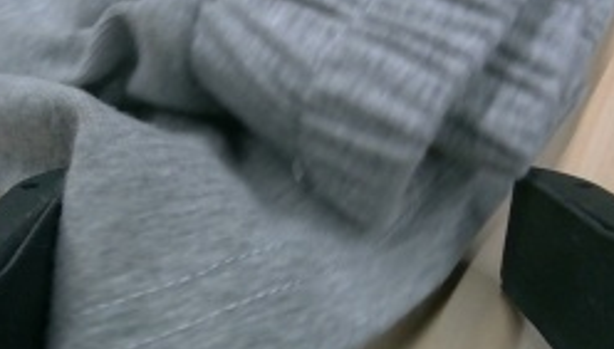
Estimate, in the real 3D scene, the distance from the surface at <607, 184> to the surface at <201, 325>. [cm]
10.3 cm

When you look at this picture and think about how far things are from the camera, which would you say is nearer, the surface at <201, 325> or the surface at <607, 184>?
the surface at <201, 325>

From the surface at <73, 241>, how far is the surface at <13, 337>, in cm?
I'd say 1.5 cm.

